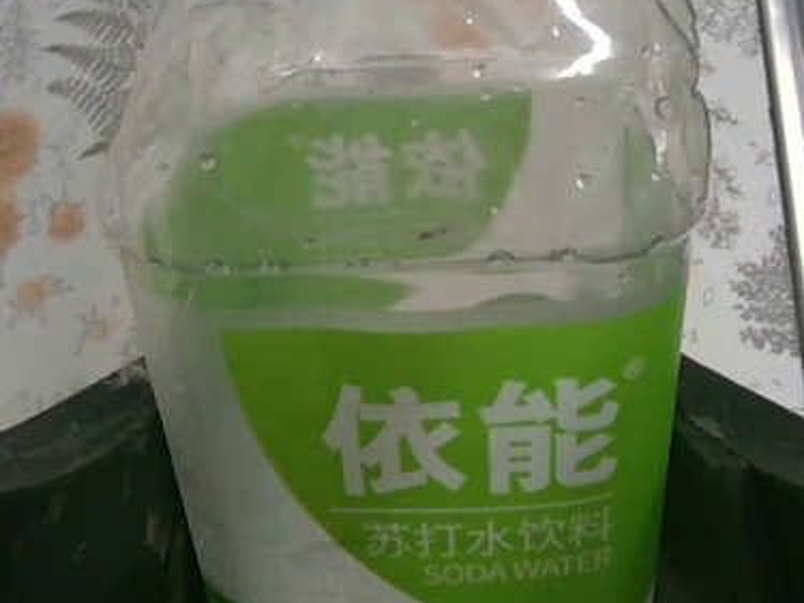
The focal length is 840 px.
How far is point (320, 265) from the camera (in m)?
0.070
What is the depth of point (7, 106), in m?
0.432
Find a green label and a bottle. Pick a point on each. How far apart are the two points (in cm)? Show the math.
Green label: pixel (483, 466), depth ≈ 7.4 cm
Bottle: pixel (365, 374), depth ≈ 7.0 cm
Difference in the image plane ≈ 1.3 cm
Depth difference = 7.4 − 7.0 = 0.4 cm
Straight-line distance = √(difference in the image plane² + depth difference²) = √(1.3² + 0.4²) = 1.4 cm
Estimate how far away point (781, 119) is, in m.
0.363
